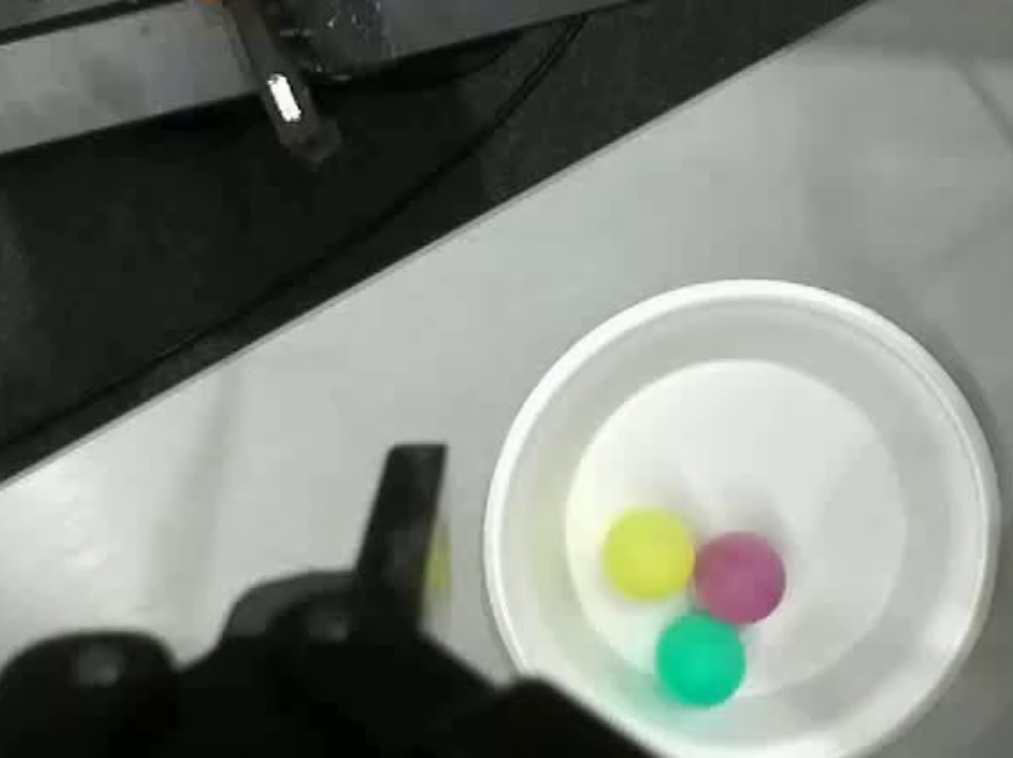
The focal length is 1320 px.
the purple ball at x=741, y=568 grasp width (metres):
0.038
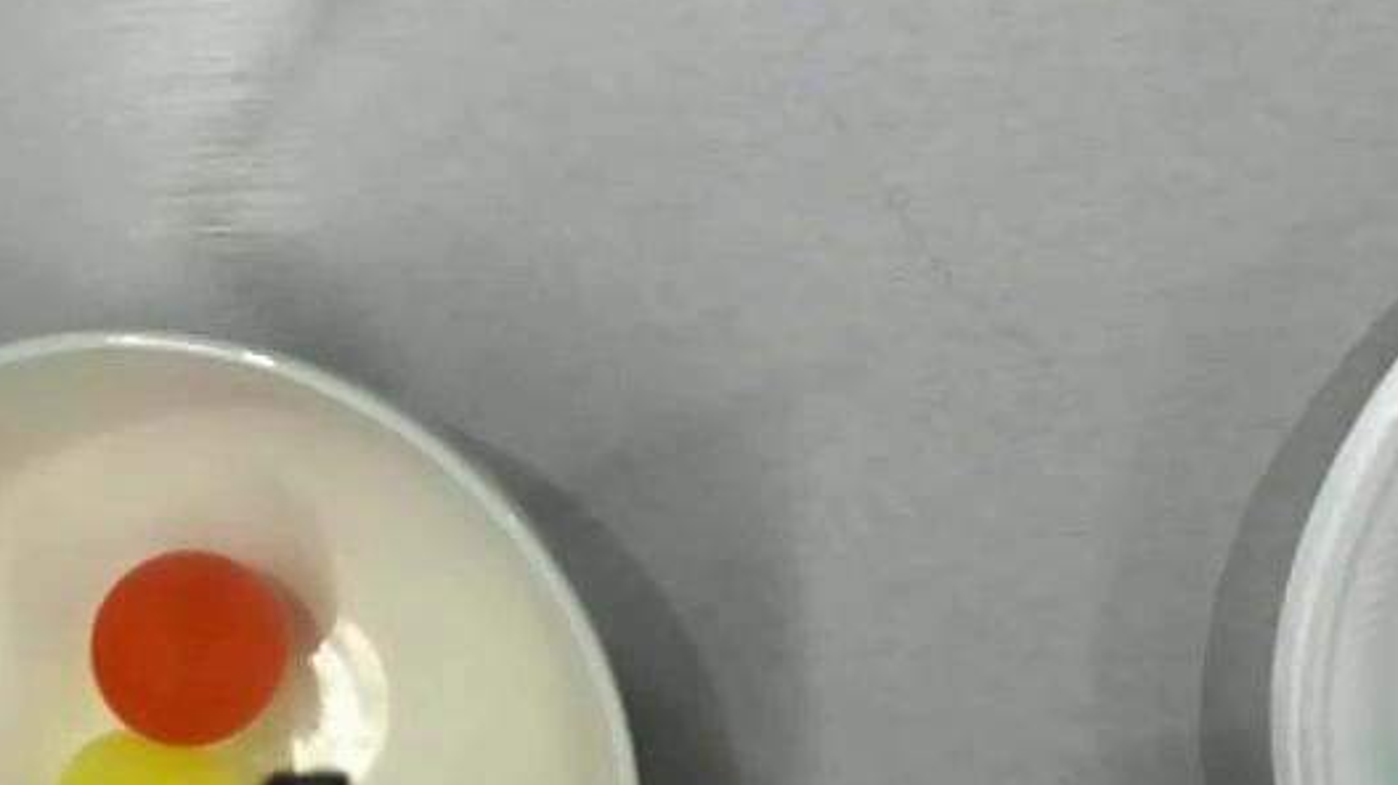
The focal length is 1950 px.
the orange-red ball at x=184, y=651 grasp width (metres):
0.040
